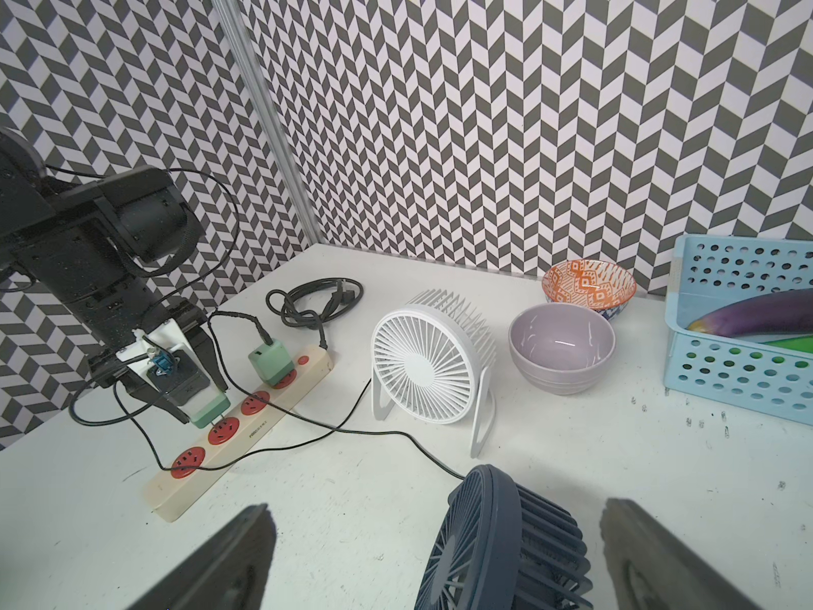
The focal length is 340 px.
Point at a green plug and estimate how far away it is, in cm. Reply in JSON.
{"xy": [271, 359], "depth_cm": 44.5}
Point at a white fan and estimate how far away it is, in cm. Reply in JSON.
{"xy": [433, 350], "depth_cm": 32.3}
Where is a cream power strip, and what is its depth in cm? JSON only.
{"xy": [176, 488], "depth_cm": 36.5}
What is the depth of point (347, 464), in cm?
37.6
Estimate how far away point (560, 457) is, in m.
0.342
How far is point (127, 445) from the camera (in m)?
0.452
